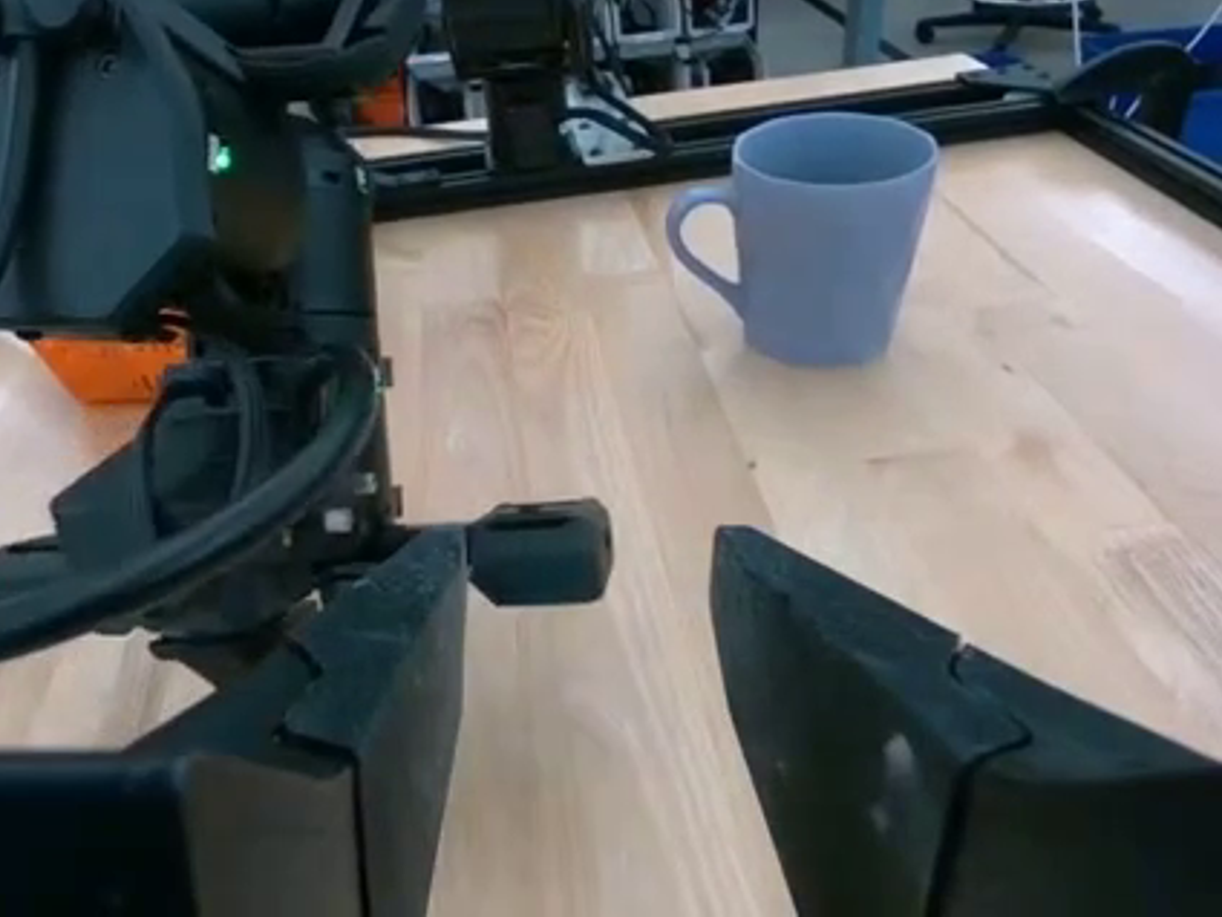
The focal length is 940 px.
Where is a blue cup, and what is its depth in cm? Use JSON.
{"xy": [825, 194], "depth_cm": 38.6}
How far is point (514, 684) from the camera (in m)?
0.322
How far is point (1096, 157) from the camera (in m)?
0.597
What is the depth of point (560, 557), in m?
0.237
